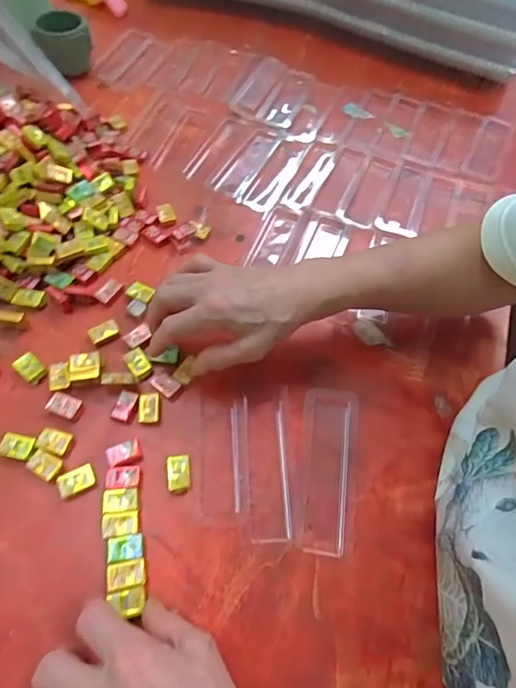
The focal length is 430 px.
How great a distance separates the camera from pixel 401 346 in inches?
16.52

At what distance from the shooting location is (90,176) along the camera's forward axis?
480 mm

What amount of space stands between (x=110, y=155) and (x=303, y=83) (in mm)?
311

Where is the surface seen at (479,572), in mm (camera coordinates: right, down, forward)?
(126, 129, 246)

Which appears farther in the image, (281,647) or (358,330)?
(358,330)

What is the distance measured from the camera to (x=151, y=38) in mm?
669

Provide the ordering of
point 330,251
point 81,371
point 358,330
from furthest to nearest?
1. point 330,251
2. point 358,330
3. point 81,371

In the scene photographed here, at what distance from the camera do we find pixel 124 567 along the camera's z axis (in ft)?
1.018

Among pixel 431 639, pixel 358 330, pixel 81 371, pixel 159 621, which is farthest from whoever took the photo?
pixel 358 330

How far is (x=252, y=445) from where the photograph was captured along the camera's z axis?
36.3cm

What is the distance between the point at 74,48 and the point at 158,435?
0.545m

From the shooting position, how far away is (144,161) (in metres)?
0.529

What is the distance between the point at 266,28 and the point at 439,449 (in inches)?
28.96

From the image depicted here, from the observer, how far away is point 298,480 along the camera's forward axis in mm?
352

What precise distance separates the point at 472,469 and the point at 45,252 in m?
0.424

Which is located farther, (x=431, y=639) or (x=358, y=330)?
(x=358, y=330)

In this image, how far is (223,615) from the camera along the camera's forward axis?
0.305 m

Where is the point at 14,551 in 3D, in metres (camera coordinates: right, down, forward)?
(-0.179, 0.152, 0.320)

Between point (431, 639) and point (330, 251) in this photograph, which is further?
point (330, 251)

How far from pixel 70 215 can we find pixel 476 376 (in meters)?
0.437

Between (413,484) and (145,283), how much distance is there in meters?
0.312

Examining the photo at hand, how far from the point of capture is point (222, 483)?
35.2cm

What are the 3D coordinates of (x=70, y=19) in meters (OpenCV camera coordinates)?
(-0.247, -0.428, 0.570)
